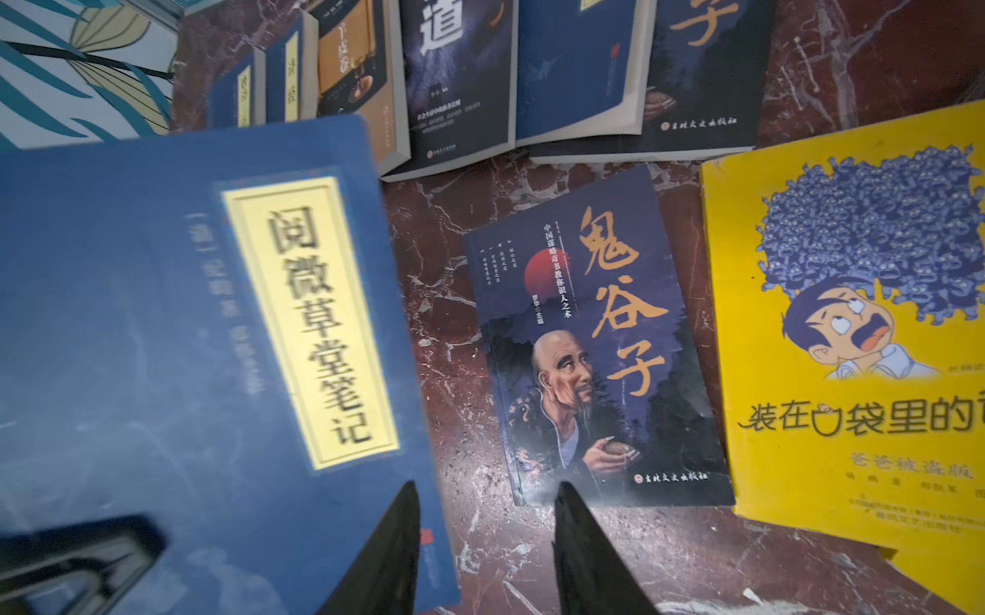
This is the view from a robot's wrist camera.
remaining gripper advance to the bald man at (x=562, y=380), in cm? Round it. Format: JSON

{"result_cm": 15}

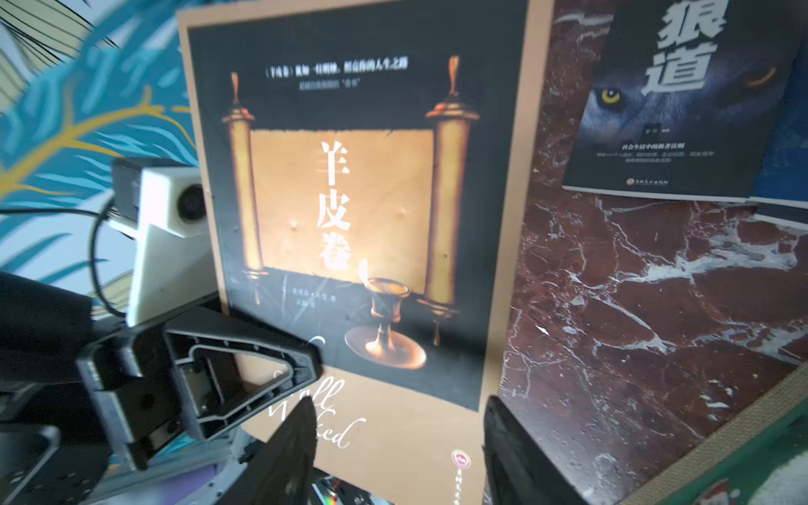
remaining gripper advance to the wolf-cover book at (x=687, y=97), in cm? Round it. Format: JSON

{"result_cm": 25}

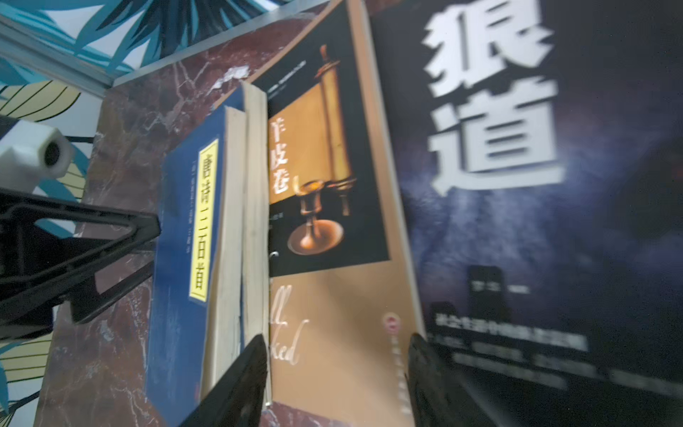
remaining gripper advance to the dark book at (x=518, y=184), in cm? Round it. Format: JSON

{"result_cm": 3}

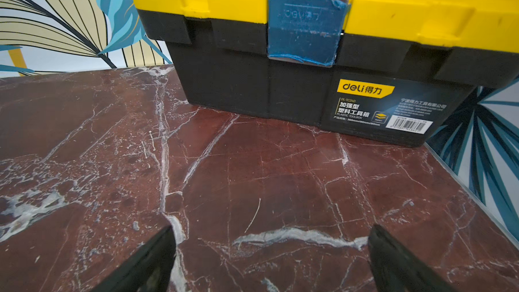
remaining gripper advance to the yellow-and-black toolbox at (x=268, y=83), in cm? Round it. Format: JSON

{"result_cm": 17}

